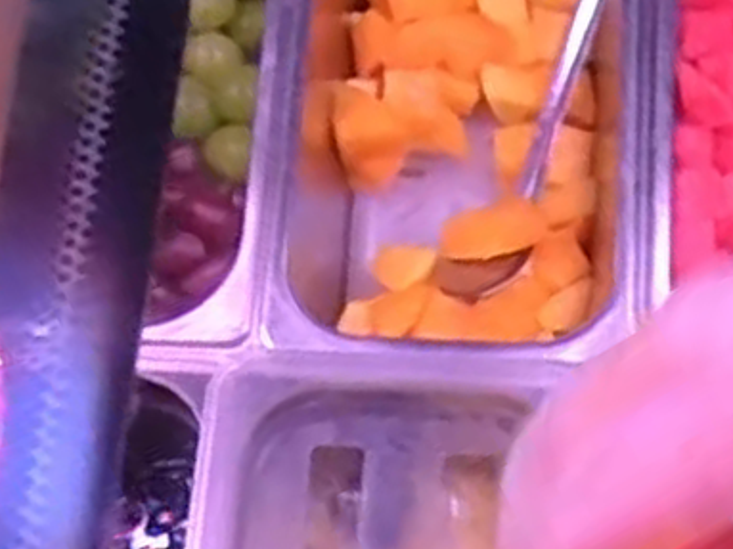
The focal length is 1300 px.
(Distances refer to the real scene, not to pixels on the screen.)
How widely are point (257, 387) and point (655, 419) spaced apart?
312mm

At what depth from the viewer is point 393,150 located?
628mm

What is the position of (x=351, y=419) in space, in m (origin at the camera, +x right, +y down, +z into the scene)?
(-0.006, 0.059, 0.532)

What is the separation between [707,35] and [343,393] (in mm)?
253

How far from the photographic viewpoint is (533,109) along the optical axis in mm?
637

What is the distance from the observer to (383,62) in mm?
633

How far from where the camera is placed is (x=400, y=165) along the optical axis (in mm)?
649

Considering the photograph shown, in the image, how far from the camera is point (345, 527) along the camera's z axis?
52.4 centimetres

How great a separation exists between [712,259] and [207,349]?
0.745 feet

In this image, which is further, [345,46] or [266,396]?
[345,46]

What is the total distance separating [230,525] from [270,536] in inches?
0.65

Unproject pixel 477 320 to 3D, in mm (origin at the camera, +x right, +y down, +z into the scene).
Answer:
(50, 21, 584)

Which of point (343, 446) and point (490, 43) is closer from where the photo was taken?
point (343, 446)

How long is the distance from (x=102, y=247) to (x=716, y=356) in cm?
22.4

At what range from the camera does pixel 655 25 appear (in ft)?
1.884

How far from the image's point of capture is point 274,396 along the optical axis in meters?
0.533

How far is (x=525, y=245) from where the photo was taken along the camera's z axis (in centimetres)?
60.1

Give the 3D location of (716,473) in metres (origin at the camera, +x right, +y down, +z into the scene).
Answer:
(0.062, 0.035, 0.225)

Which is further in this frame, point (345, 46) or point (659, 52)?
point (345, 46)

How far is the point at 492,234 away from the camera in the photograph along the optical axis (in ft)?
1.984

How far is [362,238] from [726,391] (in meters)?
0.430
